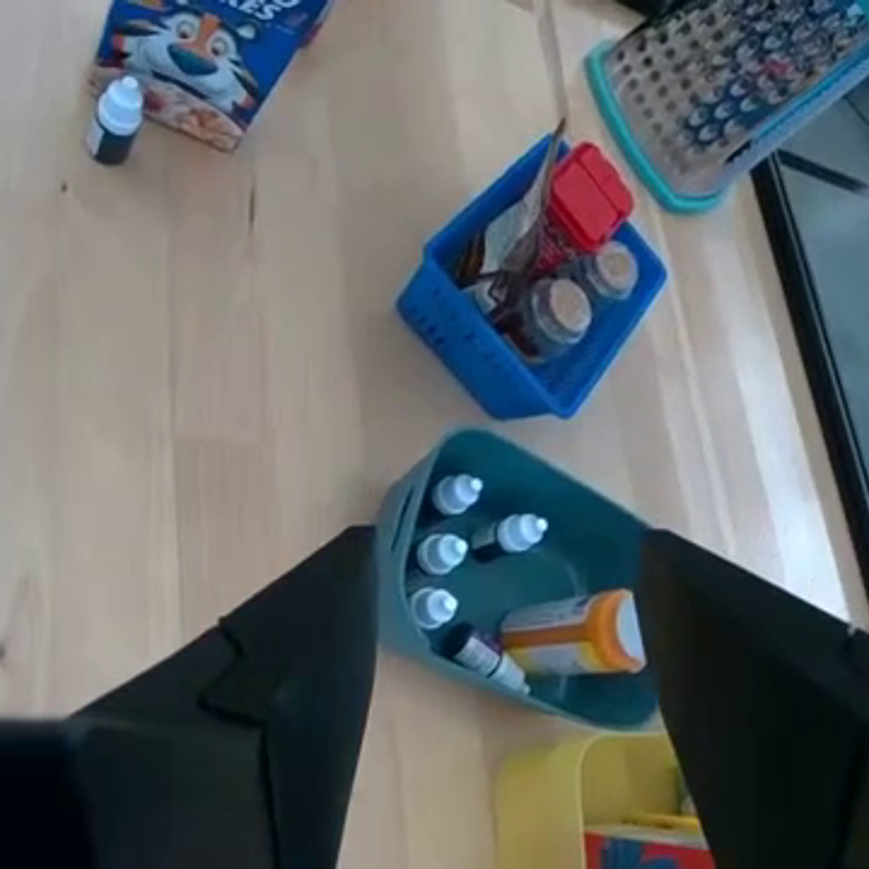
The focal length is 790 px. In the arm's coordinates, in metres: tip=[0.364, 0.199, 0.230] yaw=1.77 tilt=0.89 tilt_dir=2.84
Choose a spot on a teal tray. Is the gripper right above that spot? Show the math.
Teal tray: pixel (399, 520)
Where the gripper would land: (140, 685)
Gap right in the image ≈ 0.093 m
Gap up in the image ≈ 0.072 m
Image right, in the arm's axes = (cos(yaw), sin(yaw)) = (cos(1.77), sin(1.77)) = (-0.198, 0.980)
Image up, in the arm's axes = (-sin(yaw), cos(yaw)) = (-0.980, -0.198)
Move = gap right × image right + gap up × image up = 0.093 × (-0.198, 0.980) + 0.072 × (-0.980, -0.198) = (-0.089, 0.077) m
New position = tip + move = (0.364, 0.199) + (-0.089, 0.077) = (0.275, 0.276) m
Length of the move = √((-0.089)² + 0.077²) = 0.118 m
Lined up (within 0.02 m)? 0.118 ≥ 0.02, so no
